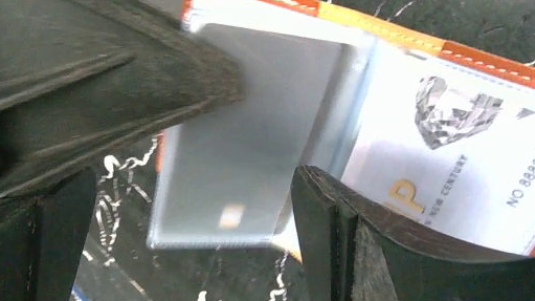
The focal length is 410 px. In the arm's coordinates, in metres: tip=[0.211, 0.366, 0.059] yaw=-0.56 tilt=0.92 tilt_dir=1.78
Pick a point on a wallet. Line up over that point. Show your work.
Wallet: at (429, 125)
Going straight down, the gripper lands at: (262, 145)
Gap right in the picture: about 0.067 m
Gap up in the picture: about 0.023 m
Picture right, in the arm's axes = (cos(yaw), sin(yaw)) = (cos(-0.56), sin(-0.56)) = (0.847, -0.531)
Picture up, in the arm's axes = (-sin(yaw), cos(yaw)) = (0.531, 0.847)
Move = gap right * picture right + gap up * picture up = 0.067 * (0.847, -0.531) + 0.023 * (0.531, 0.847) = (0.069, -0.016) m
Goal = tip + move = (0.211, 0.366) + (0.069, -0.016) = (0.280, 0.350) m
Distance to move = sqrt(0.069^2 + (-0.016)^2) = 0.071 m
Lined up before moving (within 0.02 m)? 0.071 >= 0.02, so no
